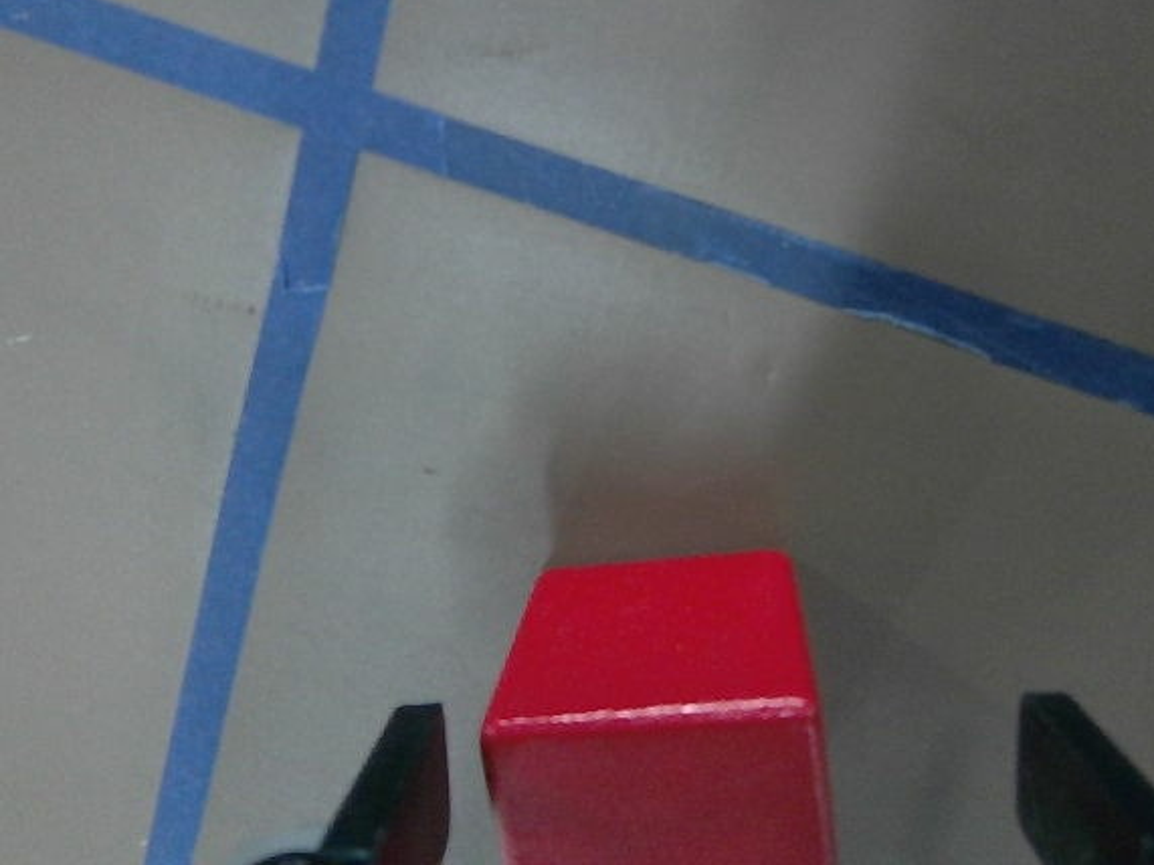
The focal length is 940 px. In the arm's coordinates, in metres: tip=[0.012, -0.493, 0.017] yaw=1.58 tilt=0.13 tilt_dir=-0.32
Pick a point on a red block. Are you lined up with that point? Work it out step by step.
Red block: at (653, 728)
Where the gripper would land: (724, 719)
Gap right in the picture: about -0.011 m
Gap up in the picture: about 0.016 m
Picture right, in the arm's axes = (cos(yaw), sin(yaw)) = (cos(1.58), sin(1.58)) = (-0.009, 1.000)
Picture up, in the arm's axes = (-sin(yaw), cos(yaw)) = (-1.000, -0.009)
Move = gap right * picture right + gap up * picture up = -0.011 * (-0.009, 1.000) + 0.016 * (-1.000, -0.009) = (-0.016, -0.011) m
New position = tip + move = (0.012, -0.493) + (-0.016, -0.011) = (-0.004, -0.504) m
Length of the move = sqrt((-0.016)^2 + (-0.011)^2) = 0.019 m
Lined up (within 0.02 m)? 0.019 < 0.02, so yes
